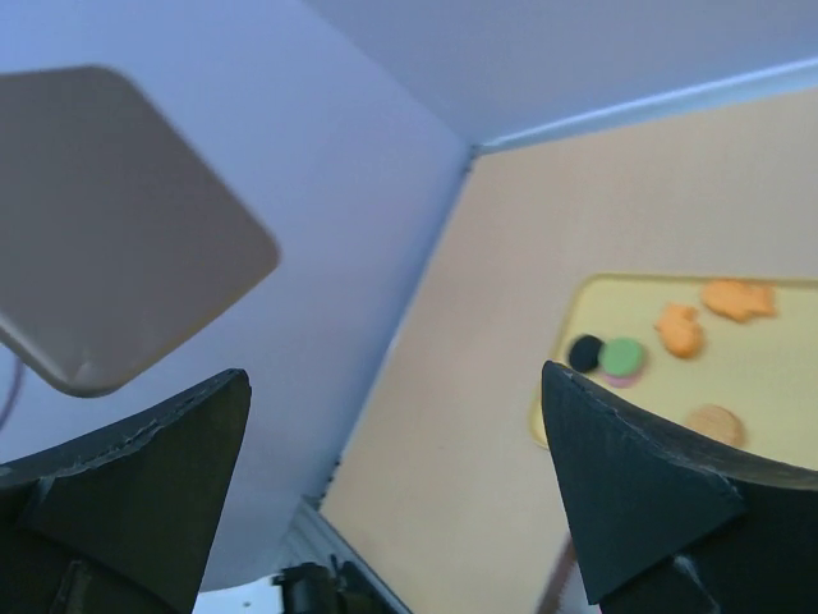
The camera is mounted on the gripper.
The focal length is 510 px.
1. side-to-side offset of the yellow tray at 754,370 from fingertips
The side offset from the fingertips to the yellow tray at 754,370 works out to 312 millimeters right.
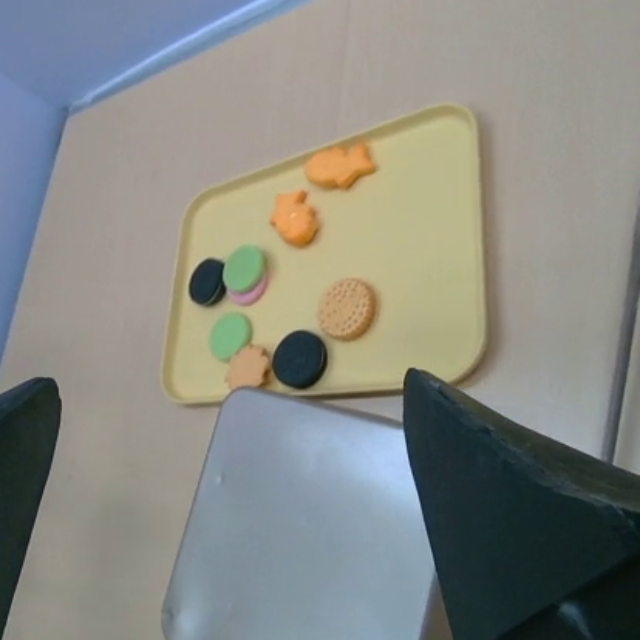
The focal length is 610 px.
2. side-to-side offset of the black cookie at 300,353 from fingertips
The side offset from the fingertips to the black cookie at 300,353 works out to 45 millimeters right.
